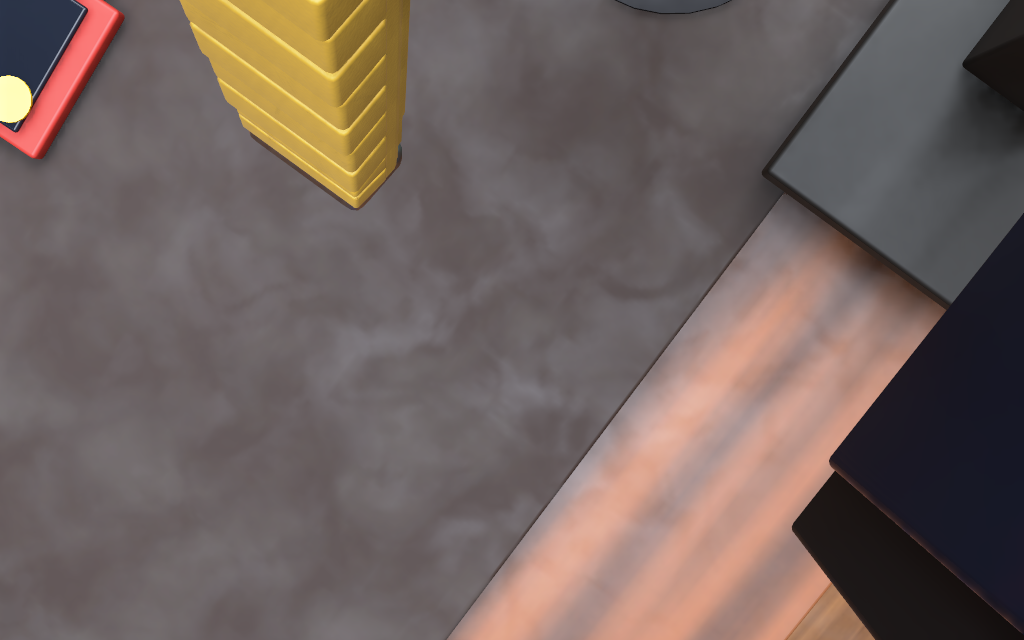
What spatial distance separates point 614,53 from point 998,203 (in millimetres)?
165

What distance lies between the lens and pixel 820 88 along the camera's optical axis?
1.255 ft

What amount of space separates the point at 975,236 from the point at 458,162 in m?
0.212

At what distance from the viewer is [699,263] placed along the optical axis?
15.43 inches

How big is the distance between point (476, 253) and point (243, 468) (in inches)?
5.68

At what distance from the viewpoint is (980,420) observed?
7.09 inches

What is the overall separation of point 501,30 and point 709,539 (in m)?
0.243

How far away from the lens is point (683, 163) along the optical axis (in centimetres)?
38.9

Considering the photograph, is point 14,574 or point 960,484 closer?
point 960,484

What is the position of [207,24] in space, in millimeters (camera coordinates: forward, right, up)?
(138, -46, 45)

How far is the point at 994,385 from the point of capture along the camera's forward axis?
18.4 centimetres

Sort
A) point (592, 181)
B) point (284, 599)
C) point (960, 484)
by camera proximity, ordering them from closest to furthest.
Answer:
point (960, 484) < point (592, 181) < point (284, 599)

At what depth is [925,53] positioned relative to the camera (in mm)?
354

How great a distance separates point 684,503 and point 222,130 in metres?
0.264

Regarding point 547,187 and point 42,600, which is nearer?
point 547,187

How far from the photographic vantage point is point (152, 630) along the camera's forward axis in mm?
423

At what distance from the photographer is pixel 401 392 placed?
15.96 inches

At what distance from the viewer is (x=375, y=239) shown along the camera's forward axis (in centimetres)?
40.0

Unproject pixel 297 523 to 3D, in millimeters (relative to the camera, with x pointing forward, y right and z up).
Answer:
(414, -97, -92)

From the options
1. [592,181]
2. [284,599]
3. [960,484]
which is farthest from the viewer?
[284,599]

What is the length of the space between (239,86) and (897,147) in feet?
0.926

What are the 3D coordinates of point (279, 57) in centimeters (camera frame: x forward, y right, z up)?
(12.8, -3.3, 3.7)

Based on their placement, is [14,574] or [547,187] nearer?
[547,187]
